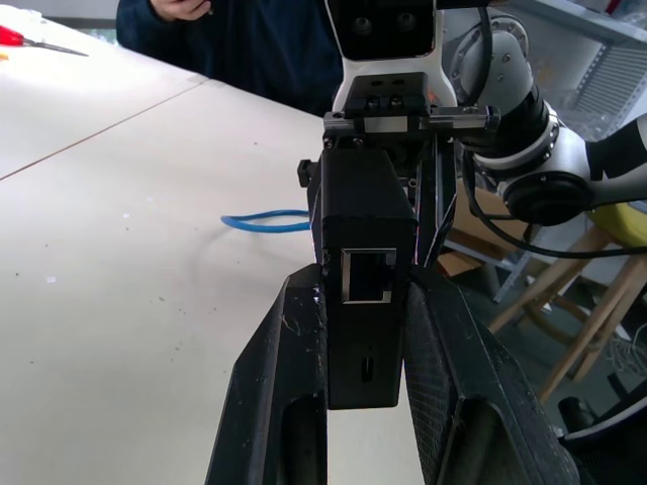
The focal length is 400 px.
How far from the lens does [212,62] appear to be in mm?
729

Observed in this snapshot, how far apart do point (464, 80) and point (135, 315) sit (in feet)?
0.808

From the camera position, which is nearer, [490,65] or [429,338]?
[429,338]

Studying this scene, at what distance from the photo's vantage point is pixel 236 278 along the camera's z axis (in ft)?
0.969

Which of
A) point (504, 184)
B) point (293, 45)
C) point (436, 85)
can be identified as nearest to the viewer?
point (436, 85)

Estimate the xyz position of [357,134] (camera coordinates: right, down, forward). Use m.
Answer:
(0.013, -0.043, 0.155)

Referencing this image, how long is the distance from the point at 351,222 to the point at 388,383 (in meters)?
0.045

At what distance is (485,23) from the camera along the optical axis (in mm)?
223

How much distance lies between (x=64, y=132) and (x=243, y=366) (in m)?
0.407

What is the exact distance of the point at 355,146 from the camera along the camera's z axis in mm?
158

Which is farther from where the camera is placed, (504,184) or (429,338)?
(504,184)

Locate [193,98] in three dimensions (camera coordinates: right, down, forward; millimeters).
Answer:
(-196, -221, 596)

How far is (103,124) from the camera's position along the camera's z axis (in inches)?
16.37

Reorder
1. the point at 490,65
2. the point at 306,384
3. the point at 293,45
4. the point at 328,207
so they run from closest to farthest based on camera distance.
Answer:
the point at 306,384
the point at 328,207
the point at 490,65
the point at 293,45

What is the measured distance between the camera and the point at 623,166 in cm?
28.7

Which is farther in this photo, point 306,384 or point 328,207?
point 328,207

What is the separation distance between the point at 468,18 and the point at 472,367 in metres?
0.241

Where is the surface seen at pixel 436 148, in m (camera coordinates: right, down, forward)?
(0.044, -0.038, 0.153)

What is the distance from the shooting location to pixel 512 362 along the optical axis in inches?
2.56

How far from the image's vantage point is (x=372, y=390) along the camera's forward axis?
102 millimetres

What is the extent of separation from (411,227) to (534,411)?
0.135 feet

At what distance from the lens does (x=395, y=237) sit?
3.36 inches
